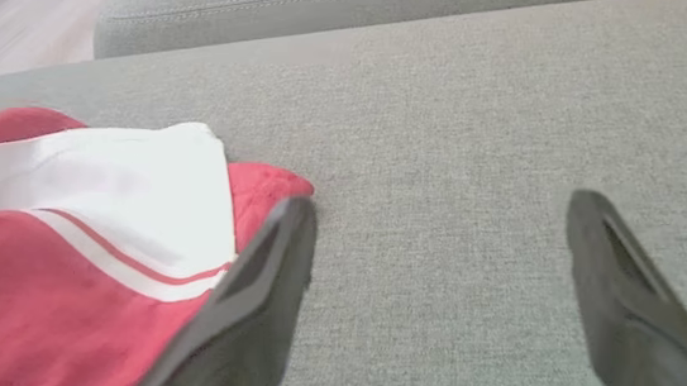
[request] i need the depth for the surface at column 378, row 161
Measure in cm. Tell me briefly.
[reply] Roughly 28.6 centimetres.
[request] Can you tell me which is farther away, the surface at column 13, row 27 or the surface at column 482, row 115? Tell me briefly.
[reply] That would be the surface at column 13, row 27.
[request] From the camera, how far is the surface at column 189, row 262 (cm)? Tell me briefly.
[reply] Looks like 24.8 centimetres.
[request] how far between the surface at column 189, row 262 and the surface at column 378, row 161
Measure in cm. Tell me briefly.
[reply] ~9.3 centimetres
[request] Let me check the distance from the surface at column 324, row 320 to the surface at column 14, row 17. Measure in cm. Tell me briefly.
[reply] About 179.7 centimetres, straight-line.
[request] Would you say the surface at column 14, row 17 or the surface at column 524, row 22 is farther from the camera? Tell me briefly.
[reply] The surface at column 14, row 17.
[request] The surface at column 324, row 320 — depth (cm)? Tell me briefly.
[reply] Roughly 22.9 centimetres.
